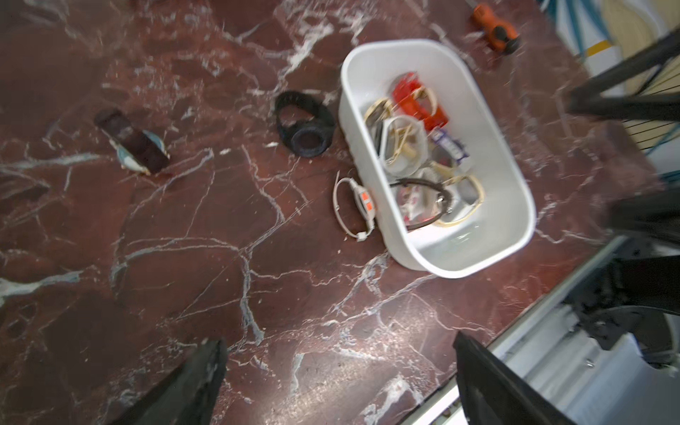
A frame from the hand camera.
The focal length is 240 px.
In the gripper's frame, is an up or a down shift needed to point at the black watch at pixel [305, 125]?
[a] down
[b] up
b

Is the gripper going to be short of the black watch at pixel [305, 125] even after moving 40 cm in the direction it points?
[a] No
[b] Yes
a

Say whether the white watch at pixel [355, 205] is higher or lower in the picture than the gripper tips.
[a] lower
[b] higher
b

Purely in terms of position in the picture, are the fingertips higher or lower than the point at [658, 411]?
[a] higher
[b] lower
a

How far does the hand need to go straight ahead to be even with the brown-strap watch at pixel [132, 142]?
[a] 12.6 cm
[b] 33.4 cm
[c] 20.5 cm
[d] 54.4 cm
a

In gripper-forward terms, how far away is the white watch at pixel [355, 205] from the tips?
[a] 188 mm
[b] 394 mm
a

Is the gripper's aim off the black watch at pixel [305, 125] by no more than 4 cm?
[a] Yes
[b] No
b

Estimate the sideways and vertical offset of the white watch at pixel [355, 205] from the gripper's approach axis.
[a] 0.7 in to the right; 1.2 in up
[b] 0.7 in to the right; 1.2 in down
b

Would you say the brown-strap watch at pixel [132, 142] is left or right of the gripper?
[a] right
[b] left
b

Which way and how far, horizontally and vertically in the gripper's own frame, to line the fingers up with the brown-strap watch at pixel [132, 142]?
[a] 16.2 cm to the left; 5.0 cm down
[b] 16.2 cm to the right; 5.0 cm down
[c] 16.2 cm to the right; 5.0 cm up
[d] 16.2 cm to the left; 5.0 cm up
d

